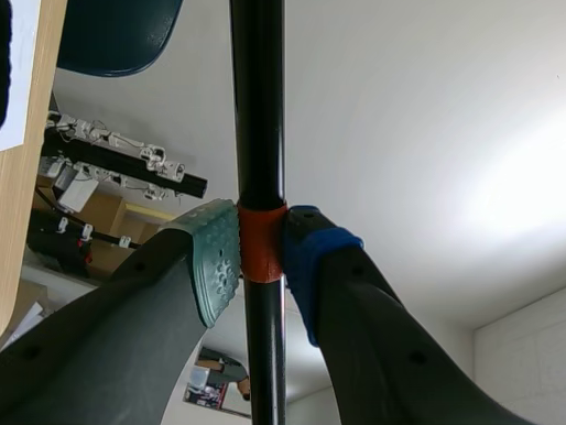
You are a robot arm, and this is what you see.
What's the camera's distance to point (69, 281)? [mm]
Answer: Around 2112 millimeters
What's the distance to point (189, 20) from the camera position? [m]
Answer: Around 1.366 meters
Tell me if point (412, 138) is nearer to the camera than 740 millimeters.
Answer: Nope
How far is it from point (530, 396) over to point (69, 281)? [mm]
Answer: Around 2334 millimeters
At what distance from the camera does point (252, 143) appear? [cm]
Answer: Around 11.2 centimeters
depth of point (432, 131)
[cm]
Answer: Around 151.3 centimeters
